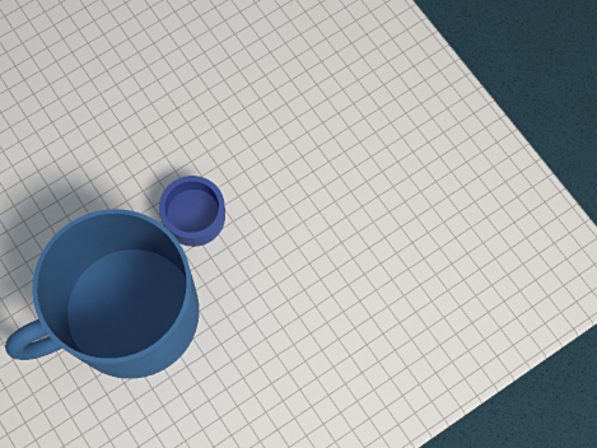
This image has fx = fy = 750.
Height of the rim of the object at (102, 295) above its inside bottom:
0.068 meters
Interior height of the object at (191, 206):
0.014 meters
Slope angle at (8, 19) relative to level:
0 deg
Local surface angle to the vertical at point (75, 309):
89 deg
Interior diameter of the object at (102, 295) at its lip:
0.080 meters
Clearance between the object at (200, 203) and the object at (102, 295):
0.010 meters
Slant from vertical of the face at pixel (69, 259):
0 deg
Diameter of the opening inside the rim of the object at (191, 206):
0.034 meters
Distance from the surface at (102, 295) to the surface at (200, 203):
0.086 meters
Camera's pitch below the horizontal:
71 deg
